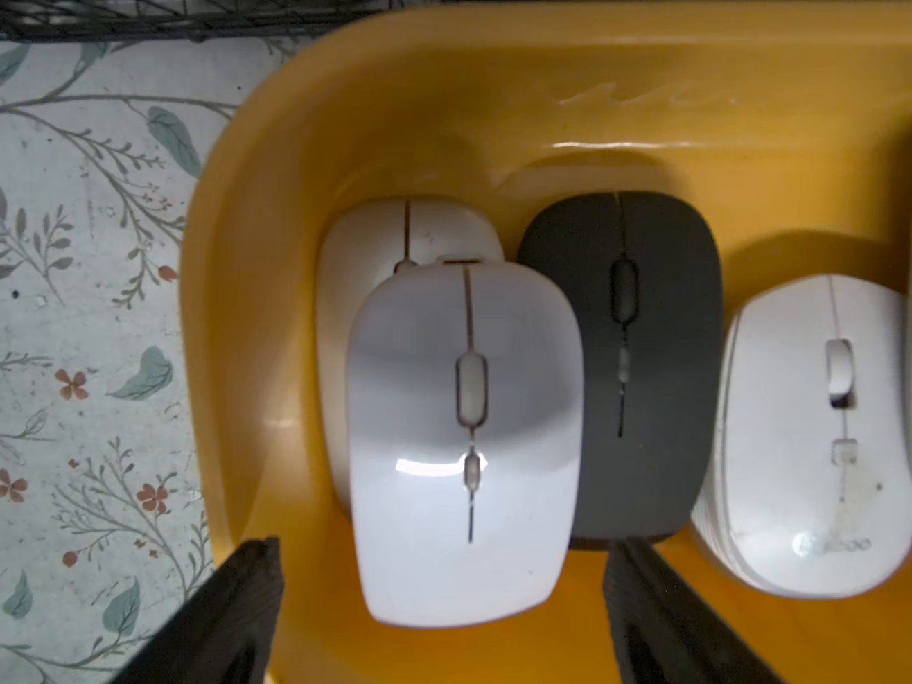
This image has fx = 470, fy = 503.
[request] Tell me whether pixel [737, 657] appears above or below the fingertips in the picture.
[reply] below
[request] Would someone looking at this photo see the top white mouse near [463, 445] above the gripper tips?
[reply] yes
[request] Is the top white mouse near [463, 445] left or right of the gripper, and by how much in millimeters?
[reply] 6 mm right
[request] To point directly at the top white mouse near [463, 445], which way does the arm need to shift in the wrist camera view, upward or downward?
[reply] up
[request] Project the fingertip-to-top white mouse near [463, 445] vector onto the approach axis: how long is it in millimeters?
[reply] around 16 mm
